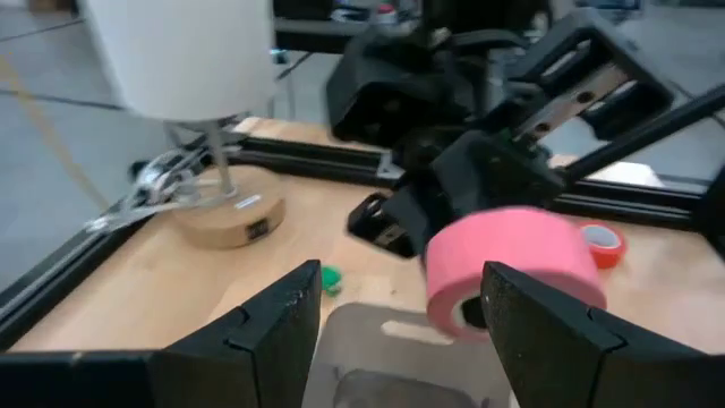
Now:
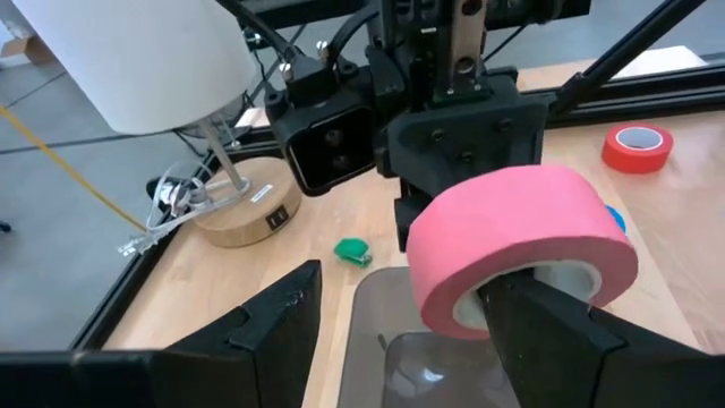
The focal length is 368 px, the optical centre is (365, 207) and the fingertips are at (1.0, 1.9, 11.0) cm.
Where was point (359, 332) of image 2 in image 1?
[319, 362]
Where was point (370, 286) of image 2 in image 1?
[337, 318]
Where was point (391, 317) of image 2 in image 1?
[350, 351]
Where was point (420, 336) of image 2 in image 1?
[372, 374]
